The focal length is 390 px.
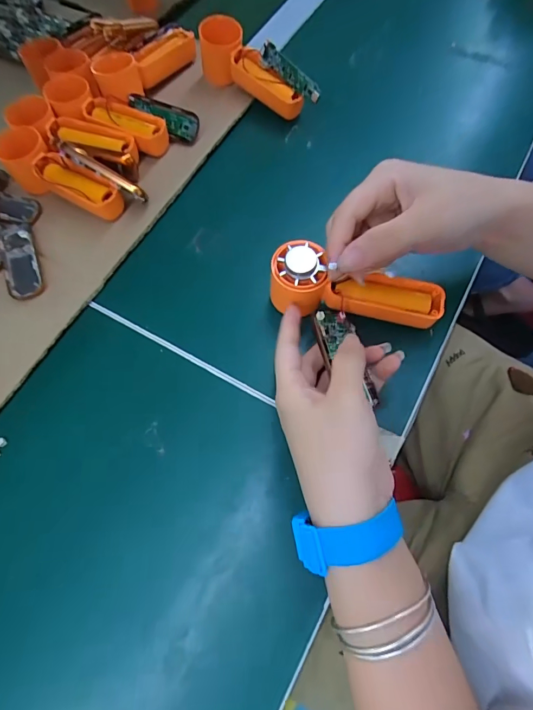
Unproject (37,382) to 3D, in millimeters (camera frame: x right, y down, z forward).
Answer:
(-183, 22, 309)

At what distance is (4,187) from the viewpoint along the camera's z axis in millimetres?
383

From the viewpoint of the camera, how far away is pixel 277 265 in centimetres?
28.6

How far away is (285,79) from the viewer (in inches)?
15.22

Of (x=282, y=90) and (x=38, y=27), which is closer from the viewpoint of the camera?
(x=282, y=90)

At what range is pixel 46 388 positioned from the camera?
31.1 centimetres

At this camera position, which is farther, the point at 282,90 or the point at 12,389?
the point at 282,90

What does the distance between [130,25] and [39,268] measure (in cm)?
30.0

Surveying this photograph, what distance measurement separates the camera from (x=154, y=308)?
0.328 metres

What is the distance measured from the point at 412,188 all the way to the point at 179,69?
34.1 cm

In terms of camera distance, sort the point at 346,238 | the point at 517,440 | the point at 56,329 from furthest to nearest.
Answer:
the point at 517,440, the point at 56,329, the point at 346,238

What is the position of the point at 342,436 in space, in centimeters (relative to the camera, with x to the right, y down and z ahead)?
(4.0, 4.3, 21.1)

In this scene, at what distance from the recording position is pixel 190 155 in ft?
1.270

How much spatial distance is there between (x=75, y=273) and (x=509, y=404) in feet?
1.478

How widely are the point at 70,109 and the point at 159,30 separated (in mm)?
166

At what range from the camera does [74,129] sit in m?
0.372

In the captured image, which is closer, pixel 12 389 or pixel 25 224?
pixel 12 389

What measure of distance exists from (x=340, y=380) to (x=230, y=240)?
0.195m

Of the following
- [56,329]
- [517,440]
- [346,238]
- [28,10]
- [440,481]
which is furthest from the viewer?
[28,10]

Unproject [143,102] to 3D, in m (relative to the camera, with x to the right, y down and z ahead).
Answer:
(-0.124, -0.255, 0.386)

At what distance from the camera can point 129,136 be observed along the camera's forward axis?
366 millimetres

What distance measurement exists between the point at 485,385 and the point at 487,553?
23.5 cm

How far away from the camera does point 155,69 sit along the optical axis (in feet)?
1.342
